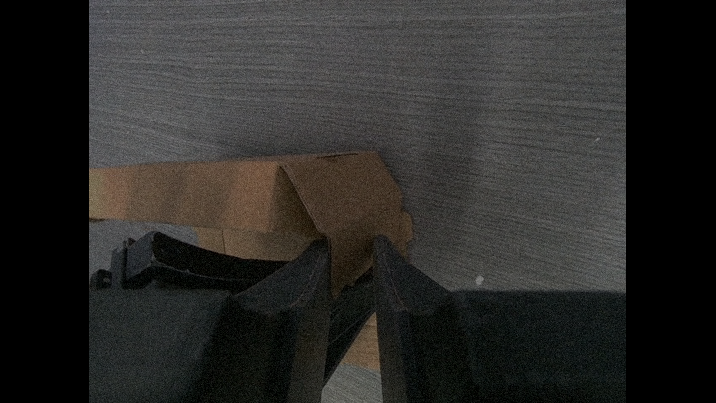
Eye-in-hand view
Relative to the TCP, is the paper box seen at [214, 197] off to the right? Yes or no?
No
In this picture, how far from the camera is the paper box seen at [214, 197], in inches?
4.7 in
